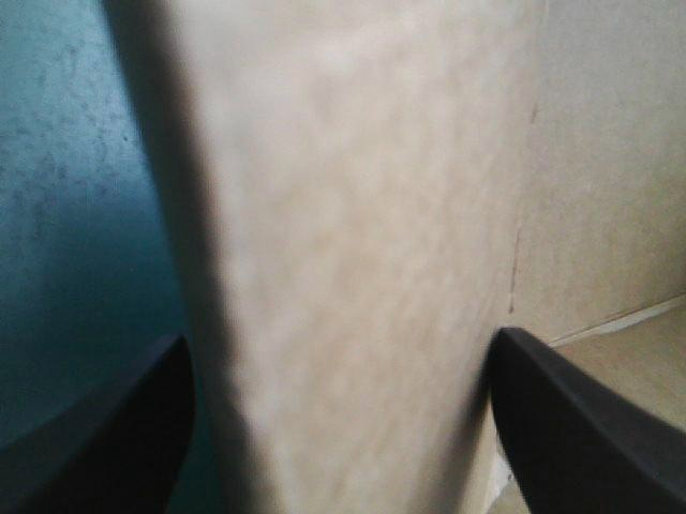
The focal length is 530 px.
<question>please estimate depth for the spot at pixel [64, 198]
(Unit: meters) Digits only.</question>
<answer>0.245</answer>
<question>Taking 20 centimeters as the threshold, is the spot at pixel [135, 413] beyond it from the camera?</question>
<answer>No.</answer>
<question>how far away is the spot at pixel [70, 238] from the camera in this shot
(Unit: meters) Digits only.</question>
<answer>0.244</answer>
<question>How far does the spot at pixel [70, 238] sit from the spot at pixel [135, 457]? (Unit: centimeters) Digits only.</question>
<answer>18.1</answer>
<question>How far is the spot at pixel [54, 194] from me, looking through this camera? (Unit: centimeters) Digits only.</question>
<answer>24.3</answer>
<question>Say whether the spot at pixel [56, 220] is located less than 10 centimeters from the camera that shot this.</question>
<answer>No.</answer>
